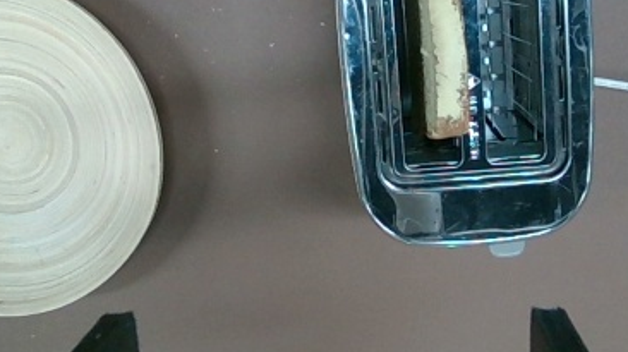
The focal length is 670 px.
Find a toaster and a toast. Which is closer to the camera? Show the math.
Toaster: pixel (366, 79), depth ~ 41.2 cm
Toast: pixel (441, 50), depth ~ 37.3 cm
Comparison: 37.3 < 41.2
Answer: toast
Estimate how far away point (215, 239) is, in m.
0.616
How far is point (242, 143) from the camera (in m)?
0.602
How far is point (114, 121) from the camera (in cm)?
57.4
